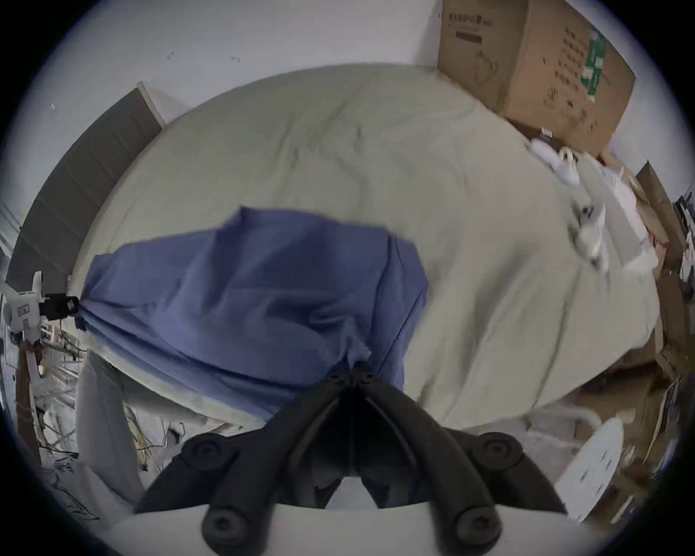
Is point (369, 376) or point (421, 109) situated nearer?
point (369, 376)

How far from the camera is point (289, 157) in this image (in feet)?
0.896

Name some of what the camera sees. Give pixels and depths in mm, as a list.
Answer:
- fabric [244,294]: 156 mm

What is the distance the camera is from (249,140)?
1.046 feet

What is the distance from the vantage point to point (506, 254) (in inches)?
7.24

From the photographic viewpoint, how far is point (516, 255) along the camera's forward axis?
18.2 centimetres

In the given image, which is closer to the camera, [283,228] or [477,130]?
[283,228]

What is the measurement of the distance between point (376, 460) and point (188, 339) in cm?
17.3

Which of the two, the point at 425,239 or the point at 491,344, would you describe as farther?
the point at 425,239

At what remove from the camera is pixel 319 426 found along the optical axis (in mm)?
61

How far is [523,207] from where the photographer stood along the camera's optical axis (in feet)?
0.685

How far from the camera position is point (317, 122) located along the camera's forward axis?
1.037 feet

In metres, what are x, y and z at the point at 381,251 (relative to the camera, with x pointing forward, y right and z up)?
(0.171, 0.028, 0.022)

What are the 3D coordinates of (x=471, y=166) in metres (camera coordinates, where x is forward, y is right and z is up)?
(0.242, 0.181, 0.163)

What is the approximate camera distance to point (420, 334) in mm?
161

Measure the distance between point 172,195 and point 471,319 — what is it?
495 mm

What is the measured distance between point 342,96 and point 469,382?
0.575 meters

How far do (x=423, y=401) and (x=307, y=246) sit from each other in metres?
0.159
